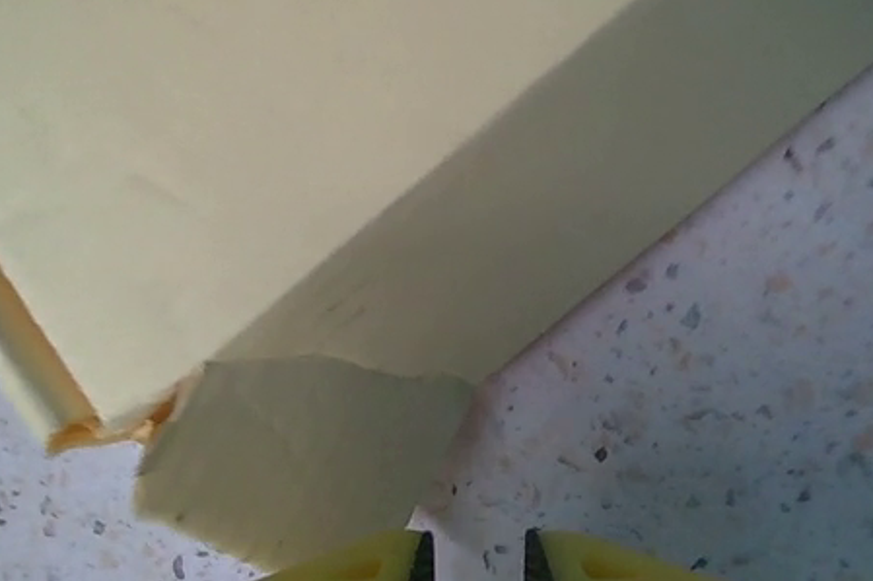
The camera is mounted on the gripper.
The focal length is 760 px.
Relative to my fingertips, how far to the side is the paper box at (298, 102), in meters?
left 0.021
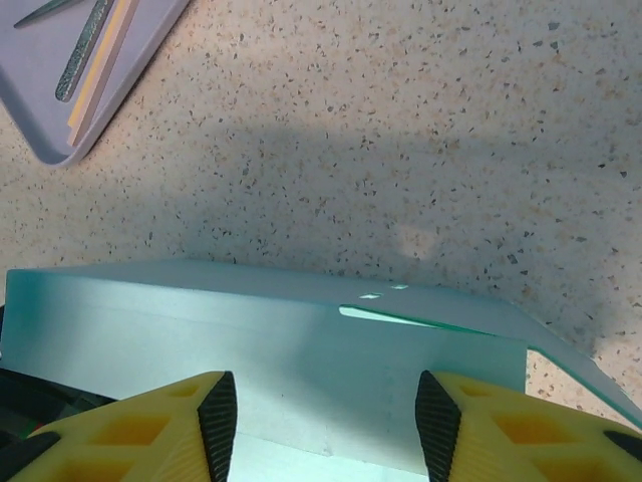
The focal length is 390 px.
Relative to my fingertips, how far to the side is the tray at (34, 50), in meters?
left 0.237
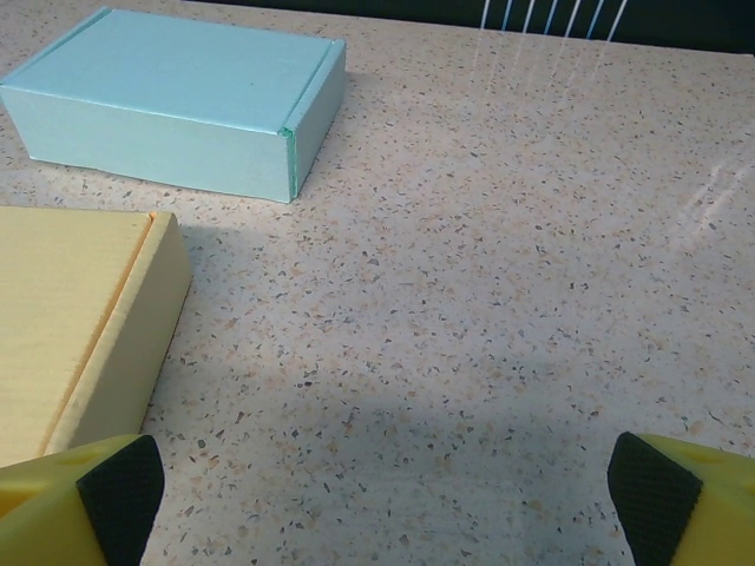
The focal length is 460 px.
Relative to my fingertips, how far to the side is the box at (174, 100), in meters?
left 0.102
